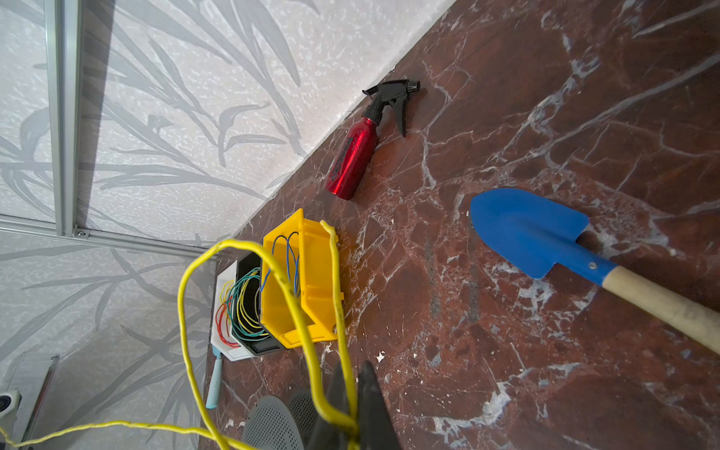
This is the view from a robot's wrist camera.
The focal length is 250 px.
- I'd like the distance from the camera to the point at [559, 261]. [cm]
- Approximately 20.3 cm
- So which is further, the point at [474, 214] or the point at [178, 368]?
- The point at [178, 368]
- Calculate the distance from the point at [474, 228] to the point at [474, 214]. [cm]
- Approximately 1.4 cm
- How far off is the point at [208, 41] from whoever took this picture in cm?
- Approximately 39.5 cm
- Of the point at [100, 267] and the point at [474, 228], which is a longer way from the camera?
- The point at [100, 267]
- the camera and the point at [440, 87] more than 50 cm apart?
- No
